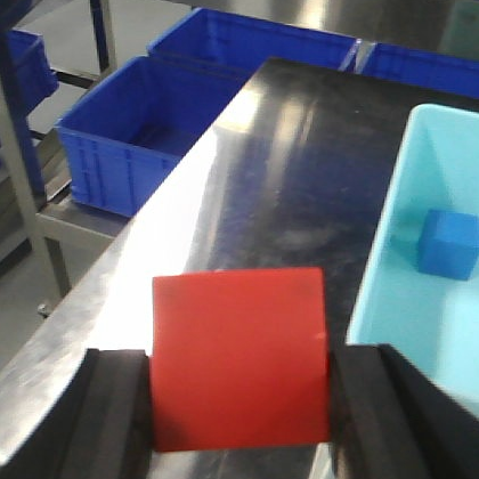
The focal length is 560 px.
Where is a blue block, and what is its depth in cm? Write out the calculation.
Location: (449, 243)
Edge pixels: (443, 276), (456, 212)
Apparent size = √((456 - 443)² + (276 - 212)²) = 65 px
Physical size ≈ 4.7 cm
Depth = focal length × physical size / apparent size = 560 × 4.7 / 65 = 40.5 cm
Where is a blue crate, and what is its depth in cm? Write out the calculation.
Location: (134, 127)
Edge pixels: (73, 195), (182, 66)
Apparent size = √((182 - 73)² + (195 - 66)²) = 169 px
Physical size ≈ 34.9 cm
Depth = focal length × physical size / apparent size = 560 × 34.9 / 169 = 115.6 cm
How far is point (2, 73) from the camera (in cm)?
85.2
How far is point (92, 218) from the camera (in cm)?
102.7
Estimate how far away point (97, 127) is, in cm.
107.4
